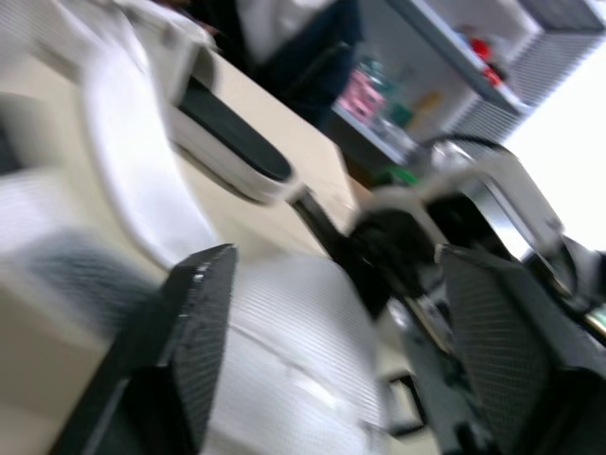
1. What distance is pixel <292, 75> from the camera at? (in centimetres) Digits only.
88.4
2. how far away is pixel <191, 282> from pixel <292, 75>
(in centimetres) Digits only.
89.6
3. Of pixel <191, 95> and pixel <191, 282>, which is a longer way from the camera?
pixel <191, 95>
